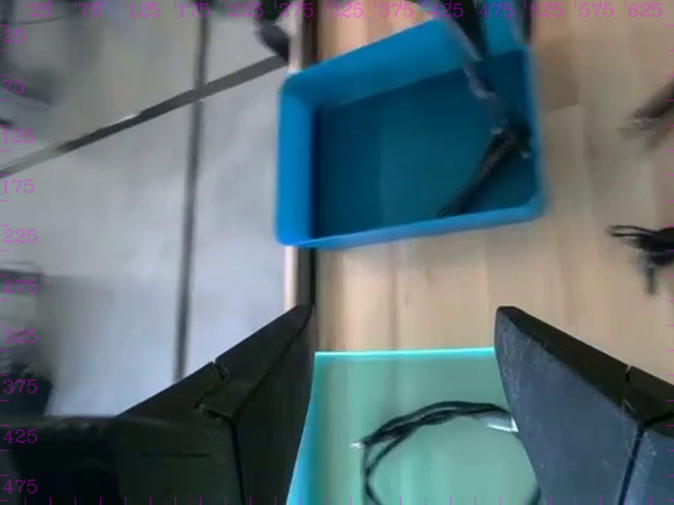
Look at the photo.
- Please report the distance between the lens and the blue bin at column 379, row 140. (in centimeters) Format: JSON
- {"value_cm": 48.8}
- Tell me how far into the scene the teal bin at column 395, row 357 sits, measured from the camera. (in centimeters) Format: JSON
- {"value_cm": 43.2}
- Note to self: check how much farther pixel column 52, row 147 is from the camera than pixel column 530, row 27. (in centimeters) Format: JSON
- {"value_cm": 283.9}
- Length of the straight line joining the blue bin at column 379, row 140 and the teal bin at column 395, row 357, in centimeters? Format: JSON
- {"value_cm": 22.7}
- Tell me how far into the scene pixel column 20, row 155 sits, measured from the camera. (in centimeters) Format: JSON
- {"value_cm": 334.1}
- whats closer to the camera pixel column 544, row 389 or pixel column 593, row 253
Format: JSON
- {"value": "pixel column 544, row 389"}
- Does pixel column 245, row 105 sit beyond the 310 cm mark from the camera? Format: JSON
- {"value": false}
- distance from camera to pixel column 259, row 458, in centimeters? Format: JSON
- {"value_cm": 6.9}
